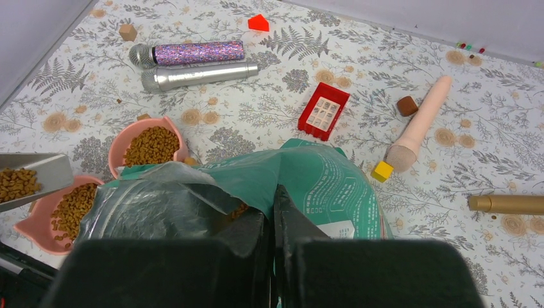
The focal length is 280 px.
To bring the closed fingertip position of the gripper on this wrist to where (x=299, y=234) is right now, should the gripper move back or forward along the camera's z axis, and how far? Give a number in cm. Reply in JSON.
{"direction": "back", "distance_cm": 6.7}

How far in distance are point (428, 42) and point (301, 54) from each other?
0.286m

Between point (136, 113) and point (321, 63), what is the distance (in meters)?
0.402

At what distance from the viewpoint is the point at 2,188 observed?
0.338 meters

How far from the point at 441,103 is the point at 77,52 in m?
0.788

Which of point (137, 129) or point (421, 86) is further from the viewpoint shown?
point (421, 86)

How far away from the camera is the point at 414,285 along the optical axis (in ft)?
0.100

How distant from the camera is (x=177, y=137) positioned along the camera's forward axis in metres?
0.497

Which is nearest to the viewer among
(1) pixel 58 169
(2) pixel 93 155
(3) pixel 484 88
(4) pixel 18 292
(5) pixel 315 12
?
(1) pixel 58 169

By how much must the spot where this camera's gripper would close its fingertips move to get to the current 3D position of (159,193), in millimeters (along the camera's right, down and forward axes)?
(-73, 5, 28)

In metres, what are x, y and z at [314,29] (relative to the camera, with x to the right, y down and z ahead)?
(0.091, -0.293, 0.637)

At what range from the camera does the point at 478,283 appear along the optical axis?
0.433 m

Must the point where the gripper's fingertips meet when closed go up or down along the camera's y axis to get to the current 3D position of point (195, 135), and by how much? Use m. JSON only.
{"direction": "up", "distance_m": 0.061}

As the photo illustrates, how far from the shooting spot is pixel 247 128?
0.544m

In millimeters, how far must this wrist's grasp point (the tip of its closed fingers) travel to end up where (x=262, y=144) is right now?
384

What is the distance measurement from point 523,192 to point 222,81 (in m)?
0.602

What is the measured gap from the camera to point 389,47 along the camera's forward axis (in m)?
0.613

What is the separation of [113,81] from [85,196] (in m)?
0.266

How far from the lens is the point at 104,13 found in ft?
2.200

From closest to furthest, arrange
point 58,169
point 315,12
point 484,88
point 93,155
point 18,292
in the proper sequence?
1. point 58,169
2. point 18,292
3. point 93,155
4. point 484,88
5. point 315,12

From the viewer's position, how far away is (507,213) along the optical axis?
45.7cm

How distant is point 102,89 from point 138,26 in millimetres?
184

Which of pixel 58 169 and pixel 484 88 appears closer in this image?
pixel 58 169

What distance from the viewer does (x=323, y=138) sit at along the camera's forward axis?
0.520 m

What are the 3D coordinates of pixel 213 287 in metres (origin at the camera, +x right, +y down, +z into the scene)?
(-0.007, 0.015, 0.031)

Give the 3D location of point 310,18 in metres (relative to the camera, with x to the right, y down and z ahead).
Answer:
(0.083, -0.325, 0.650)

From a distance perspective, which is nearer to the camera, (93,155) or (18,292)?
(18,292)
